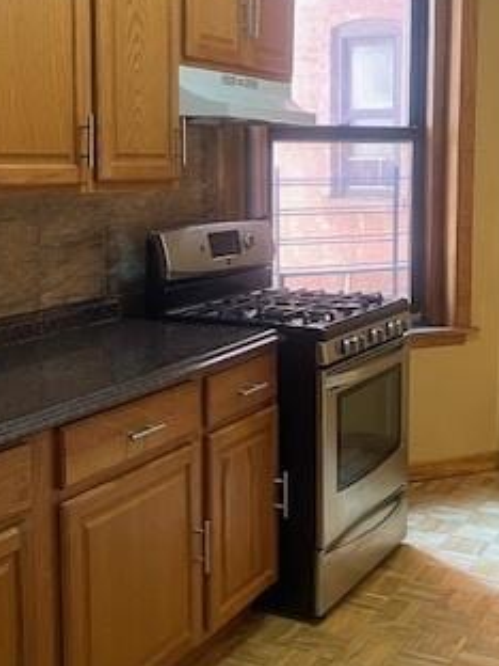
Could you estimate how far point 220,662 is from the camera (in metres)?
2.84

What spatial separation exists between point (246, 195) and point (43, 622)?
2.03m

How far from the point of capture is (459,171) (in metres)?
4.12

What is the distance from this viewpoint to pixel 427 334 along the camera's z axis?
13.8 ft

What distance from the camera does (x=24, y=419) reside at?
1993mm

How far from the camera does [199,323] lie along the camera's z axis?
10.0ft

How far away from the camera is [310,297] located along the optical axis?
347 centimetres

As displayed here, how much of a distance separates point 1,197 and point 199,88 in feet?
2.22

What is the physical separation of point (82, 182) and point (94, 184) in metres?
0.06

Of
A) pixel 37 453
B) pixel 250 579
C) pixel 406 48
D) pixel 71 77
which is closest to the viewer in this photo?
pixel 37 453

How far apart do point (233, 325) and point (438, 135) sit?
5.40 feet

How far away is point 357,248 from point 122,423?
210 centimetres

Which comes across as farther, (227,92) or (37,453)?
(227,92)

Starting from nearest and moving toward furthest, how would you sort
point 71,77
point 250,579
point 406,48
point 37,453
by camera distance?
1. point 37,453
2. point 71,77
3. point 250,579
4. point 406,48

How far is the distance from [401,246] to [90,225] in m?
1.66

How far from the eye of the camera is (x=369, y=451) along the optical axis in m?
3.32

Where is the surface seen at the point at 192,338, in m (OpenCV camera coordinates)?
(-0.16, 0.01, 2.79)

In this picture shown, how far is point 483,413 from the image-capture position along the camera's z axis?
4.39 m

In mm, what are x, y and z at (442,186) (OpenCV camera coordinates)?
(825, -626, 4193)

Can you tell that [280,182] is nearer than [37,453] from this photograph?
No

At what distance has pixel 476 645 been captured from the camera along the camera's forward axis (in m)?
2.93

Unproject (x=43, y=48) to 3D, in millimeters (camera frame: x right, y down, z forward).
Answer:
(-497, -688, 2381)
